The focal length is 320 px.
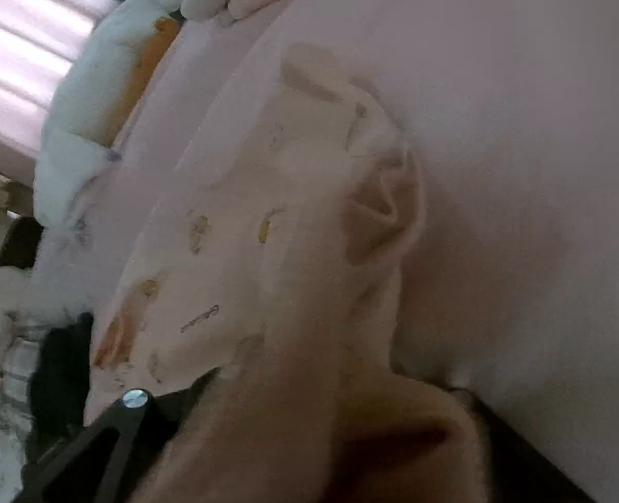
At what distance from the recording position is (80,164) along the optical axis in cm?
44.0

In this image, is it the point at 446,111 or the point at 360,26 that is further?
the point at 360,26

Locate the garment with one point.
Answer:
(254, 256)

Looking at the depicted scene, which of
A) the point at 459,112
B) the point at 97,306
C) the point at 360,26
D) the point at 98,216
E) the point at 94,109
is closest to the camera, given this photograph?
the point at 459,112

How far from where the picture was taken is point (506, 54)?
7.2 cm

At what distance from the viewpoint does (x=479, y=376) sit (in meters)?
0.061

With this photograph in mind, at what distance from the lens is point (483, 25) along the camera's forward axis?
0.262ft

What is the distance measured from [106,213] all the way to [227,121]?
1.354 ft

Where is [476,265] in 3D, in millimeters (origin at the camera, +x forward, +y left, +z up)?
(70, -40, -4)

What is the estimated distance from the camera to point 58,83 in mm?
853

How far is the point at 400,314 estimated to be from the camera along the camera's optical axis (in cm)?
8.3

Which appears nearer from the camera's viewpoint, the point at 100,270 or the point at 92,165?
the point at 92,165

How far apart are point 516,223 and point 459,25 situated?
0.083 metres

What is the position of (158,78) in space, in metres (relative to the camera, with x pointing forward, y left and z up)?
(0.363, 0.213, 0.240)

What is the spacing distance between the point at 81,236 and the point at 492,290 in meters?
0.736

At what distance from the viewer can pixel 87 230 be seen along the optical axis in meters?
0.548

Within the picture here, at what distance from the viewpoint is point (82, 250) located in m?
0.583

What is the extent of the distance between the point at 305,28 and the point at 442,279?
18.5cm
